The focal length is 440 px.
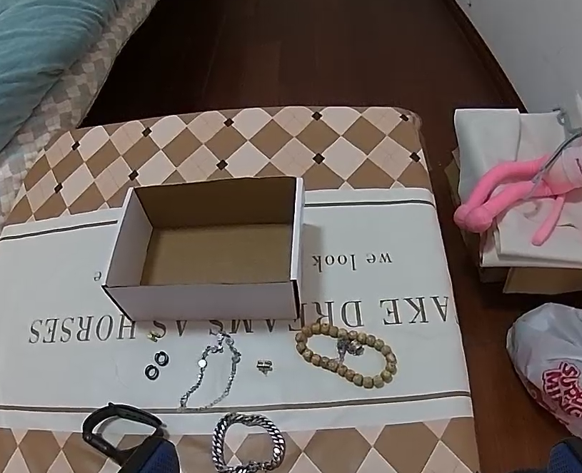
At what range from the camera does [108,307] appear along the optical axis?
44.3cm

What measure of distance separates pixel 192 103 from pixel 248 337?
1153mm

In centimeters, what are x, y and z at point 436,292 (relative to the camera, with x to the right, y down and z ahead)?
(14.7, 5.5, 42.6)

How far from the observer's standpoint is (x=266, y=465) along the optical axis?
1.102 ft

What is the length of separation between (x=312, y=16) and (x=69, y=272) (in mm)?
1621

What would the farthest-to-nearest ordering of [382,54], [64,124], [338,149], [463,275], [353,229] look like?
[382,54], [463,275], [64,124], [338,149], [353,229]

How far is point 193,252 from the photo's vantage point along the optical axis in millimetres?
473

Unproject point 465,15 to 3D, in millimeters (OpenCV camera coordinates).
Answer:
(672, -960, 1576)

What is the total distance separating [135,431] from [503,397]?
2.385ft

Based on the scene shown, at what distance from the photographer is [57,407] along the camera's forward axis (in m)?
0.38

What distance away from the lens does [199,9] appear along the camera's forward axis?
1.85 meters

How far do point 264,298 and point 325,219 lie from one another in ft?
0.45

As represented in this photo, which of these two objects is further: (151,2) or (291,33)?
(291,33)

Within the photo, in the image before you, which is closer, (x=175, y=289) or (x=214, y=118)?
(x=175, y=289)

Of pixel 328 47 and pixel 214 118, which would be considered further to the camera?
pixel 328 47

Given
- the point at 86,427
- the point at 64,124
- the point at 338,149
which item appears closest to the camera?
the point at 86,427

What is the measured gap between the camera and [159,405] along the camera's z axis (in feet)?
1.23

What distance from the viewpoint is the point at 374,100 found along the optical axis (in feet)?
4.40

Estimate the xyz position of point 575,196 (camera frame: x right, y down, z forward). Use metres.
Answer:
(0.600, -0.110, 0.806)

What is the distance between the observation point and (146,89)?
4.811ft

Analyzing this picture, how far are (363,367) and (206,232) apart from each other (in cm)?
22.7

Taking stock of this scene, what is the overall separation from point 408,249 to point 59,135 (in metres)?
0.56

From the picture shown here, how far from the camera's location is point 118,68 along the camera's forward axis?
158.9 cm
